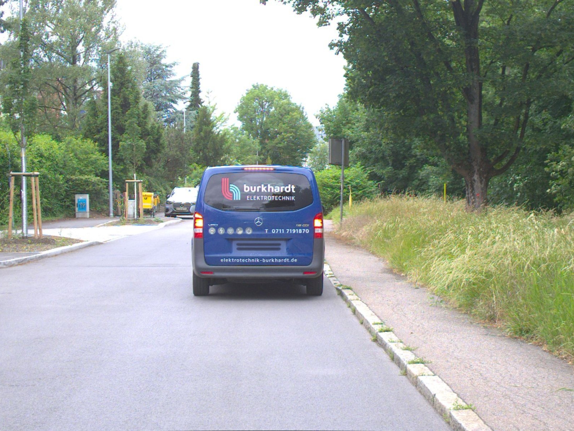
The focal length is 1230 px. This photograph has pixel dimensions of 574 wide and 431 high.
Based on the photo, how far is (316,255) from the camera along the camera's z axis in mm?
16330

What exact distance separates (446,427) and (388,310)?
6.79 m

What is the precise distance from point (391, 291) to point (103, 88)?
57247 millimetres

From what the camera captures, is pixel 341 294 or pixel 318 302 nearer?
pixel 318 302

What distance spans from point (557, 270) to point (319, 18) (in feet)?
110

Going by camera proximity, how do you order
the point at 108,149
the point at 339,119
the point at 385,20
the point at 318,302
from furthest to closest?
the point at 339,119
the point at 108,149
the point at 385,20
the point at 318,302

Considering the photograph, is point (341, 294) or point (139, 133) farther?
point (139, 133)

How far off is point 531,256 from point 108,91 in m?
62.7

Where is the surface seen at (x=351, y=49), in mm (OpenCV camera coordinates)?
(2246, -5751, 42893)

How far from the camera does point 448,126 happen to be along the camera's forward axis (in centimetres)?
3751

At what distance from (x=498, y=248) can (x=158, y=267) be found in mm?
11148

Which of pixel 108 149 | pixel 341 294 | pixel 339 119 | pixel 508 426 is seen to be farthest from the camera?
pixel 339 119

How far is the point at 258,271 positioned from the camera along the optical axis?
16313 millimetres

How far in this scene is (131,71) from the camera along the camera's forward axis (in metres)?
64.0

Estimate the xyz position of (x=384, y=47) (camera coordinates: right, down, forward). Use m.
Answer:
(3.00, -5.13, 37.93)

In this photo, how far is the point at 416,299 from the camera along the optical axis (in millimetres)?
16417

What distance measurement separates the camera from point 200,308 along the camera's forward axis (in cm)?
1597

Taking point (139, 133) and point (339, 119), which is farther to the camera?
point (339, 119)

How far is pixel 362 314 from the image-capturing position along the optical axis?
15.0 m

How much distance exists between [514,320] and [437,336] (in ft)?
2.58

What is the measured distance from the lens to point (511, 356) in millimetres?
10794

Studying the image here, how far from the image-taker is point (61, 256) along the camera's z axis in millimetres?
27132

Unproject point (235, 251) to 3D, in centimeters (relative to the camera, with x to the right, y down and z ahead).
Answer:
(-69, 47, 1631)
